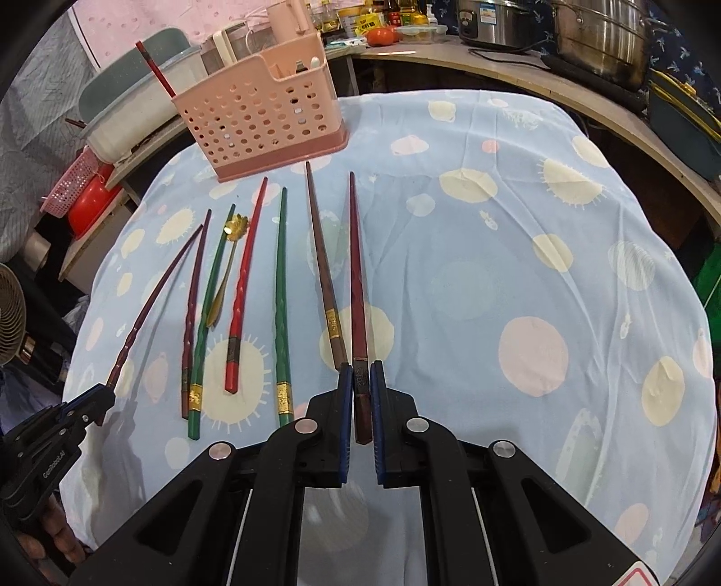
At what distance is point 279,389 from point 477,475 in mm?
128

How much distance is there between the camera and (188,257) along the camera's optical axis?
253 mm

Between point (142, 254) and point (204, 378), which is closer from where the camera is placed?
point (204, 378)

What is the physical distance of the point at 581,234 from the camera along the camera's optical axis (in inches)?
6.58

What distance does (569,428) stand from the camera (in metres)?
0.11

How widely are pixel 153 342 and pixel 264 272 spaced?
0.432 feet

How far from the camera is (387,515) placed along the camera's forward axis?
11.2cm

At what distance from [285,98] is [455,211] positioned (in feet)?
0.70

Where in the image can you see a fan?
(11, 310)

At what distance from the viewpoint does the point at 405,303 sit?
175mm

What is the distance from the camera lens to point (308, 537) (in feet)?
0.36

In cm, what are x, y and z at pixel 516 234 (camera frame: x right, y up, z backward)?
(11.4, 5.1, -18.0)

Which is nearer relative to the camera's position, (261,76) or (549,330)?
(549,330)

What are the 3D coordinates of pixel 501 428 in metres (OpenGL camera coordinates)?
(0.073, -0.066, -0.123)

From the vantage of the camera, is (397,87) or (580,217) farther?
(397,87)

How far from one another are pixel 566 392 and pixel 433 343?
87mm

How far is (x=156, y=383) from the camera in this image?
0.18 m

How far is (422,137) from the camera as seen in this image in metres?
0.27
